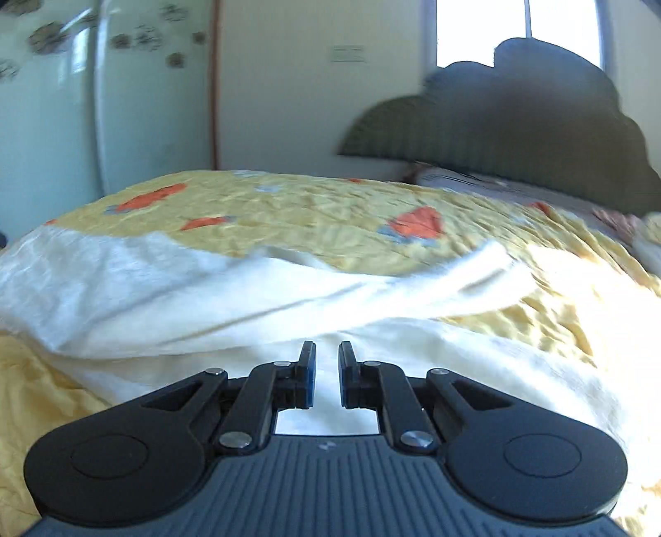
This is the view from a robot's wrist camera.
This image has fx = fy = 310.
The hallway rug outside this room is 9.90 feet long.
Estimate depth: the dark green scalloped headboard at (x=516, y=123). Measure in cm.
115.5 centimetres

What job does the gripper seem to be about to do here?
Possibly picking up or folding cloth.

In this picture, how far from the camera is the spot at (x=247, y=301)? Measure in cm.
25.1 centimetres

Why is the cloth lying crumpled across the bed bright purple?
It's actually white.

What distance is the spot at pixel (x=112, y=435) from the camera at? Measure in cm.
4.9 centimetres

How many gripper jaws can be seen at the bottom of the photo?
There are two gripper jaws.

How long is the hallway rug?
The hallway rug is 9.90 feet long.

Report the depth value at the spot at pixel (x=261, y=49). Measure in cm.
130.8 centimetres

